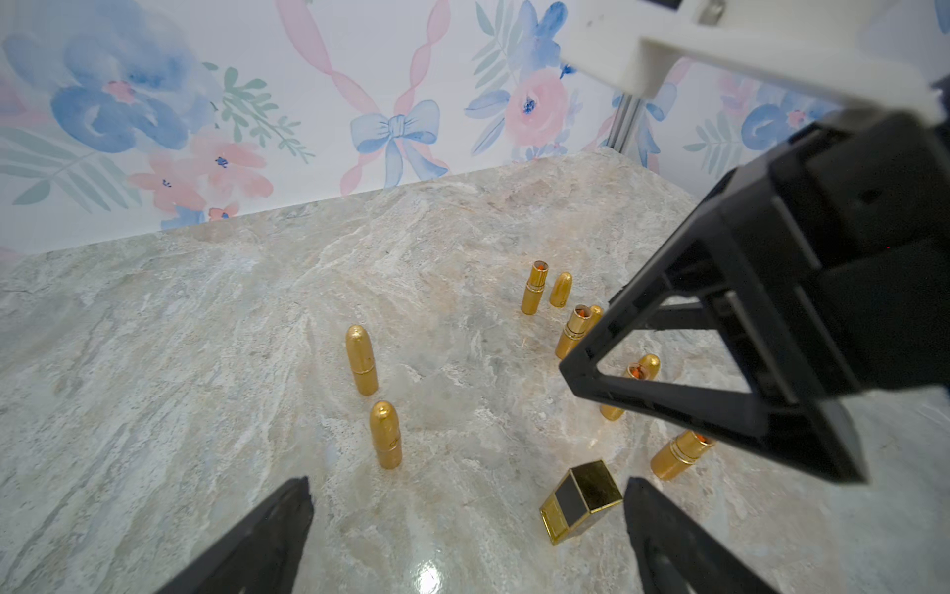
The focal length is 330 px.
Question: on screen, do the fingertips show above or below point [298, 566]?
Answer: In the photo, the fingertips are above point [298, 566].

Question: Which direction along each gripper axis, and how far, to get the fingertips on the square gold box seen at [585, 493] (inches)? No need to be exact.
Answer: Move the gripper 3 in right, 3 in down and 2 in forward.

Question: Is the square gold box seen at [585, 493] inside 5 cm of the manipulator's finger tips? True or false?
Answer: false

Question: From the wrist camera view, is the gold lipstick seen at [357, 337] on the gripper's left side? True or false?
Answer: true

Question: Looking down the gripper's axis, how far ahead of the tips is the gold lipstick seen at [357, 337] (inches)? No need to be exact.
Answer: 6 in ahead.

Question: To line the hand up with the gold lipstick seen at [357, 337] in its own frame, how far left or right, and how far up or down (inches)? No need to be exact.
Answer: Aligning the claw with the gold lipstick seen at [357, 337] in the gripper's frame takes 3 in left and 2 in down.

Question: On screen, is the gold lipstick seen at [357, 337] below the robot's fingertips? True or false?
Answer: False.

